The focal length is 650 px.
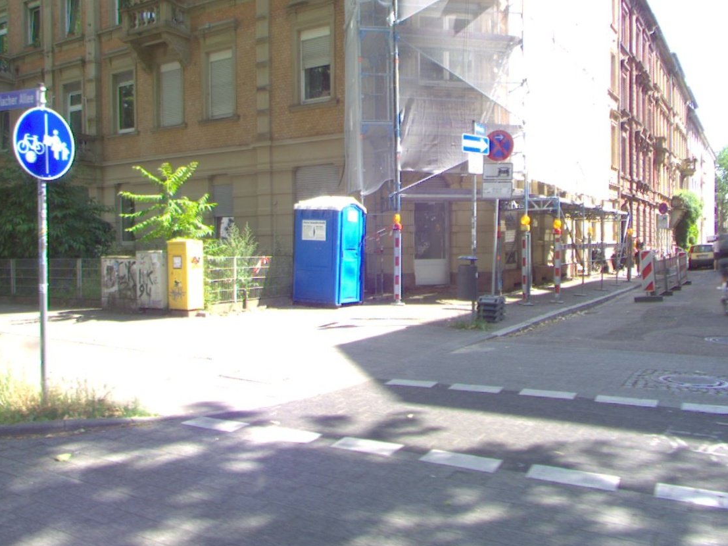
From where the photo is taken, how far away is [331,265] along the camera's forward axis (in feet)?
44.0

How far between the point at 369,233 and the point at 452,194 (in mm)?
2916

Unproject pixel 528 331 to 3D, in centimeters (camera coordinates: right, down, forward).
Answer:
(295, 100, 1168)

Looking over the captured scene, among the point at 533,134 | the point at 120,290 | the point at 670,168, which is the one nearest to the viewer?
the point at 120,290

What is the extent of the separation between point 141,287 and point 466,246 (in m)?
8.94

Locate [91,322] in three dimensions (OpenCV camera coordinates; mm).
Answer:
(-4789, 836, 11343)

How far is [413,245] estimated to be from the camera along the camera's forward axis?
57.2 feet

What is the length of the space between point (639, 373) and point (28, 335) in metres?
8.92

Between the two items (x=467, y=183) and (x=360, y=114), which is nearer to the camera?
(x=360, y=114)

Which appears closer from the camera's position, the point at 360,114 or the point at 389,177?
the point at 360,114

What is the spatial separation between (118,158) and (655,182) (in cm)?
3788

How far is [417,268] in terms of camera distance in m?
17.6

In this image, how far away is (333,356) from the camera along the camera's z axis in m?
8.37

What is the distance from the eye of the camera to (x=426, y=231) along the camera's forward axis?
57.7 ft

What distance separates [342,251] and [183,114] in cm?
1007

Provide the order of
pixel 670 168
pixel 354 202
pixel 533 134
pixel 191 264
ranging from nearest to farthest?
pixel 191 264 → pixel 354 202 → pixel 533 134 → pixel 670 168

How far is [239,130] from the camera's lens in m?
19.3

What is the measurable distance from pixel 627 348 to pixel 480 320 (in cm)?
253

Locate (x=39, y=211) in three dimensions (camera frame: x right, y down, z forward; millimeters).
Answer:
(-7691, -1409, 15213)

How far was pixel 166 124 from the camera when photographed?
69.5 ft

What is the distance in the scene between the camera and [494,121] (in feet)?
53.1

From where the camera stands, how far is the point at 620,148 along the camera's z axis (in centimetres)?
3412

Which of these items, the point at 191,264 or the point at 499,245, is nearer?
the point at 191,264
